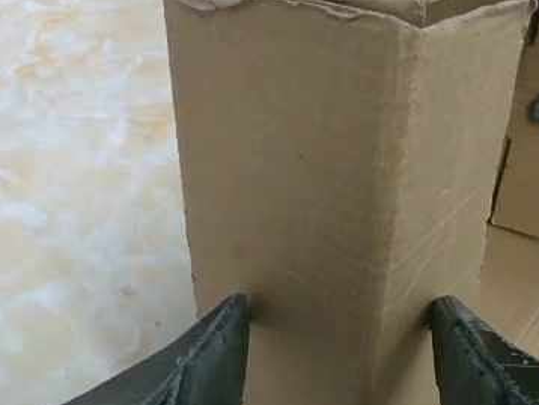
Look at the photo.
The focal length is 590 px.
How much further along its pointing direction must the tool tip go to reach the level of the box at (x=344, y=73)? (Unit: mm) ~14 mm
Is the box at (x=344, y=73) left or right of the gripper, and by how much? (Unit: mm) left: 1 mm
